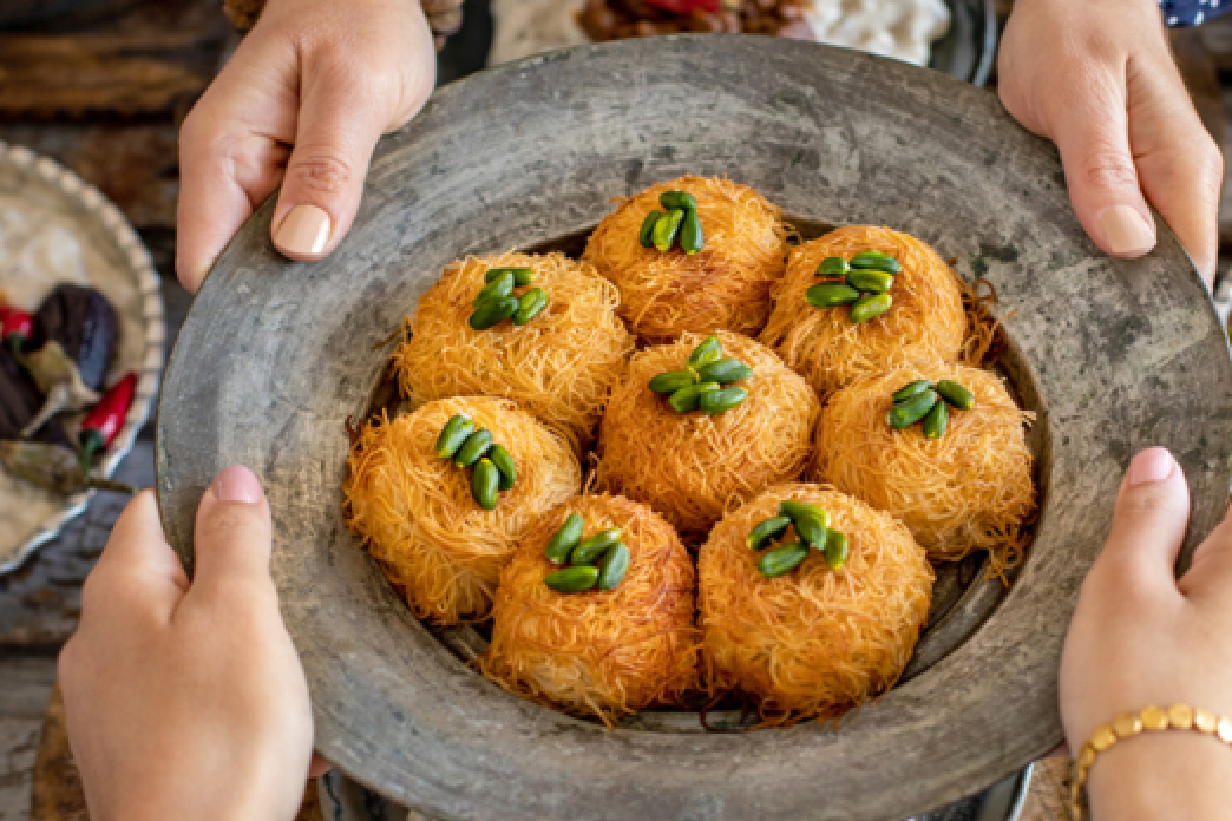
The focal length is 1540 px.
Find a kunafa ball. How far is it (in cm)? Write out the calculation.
Position in the image: (810, 607)
Edge pixels: (704, 659), (926, 555)
Size in pixels = √((926 − 704)² + (659 − 555)²) = 245 px
True size ≈ 6.7 cm
Distance from the camera = focal length × true size / size in pixels = 1540 × 6.7 / 245 = 42.1 cm
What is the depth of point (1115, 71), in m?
0.504
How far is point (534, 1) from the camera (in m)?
0.717
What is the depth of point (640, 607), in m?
0.424
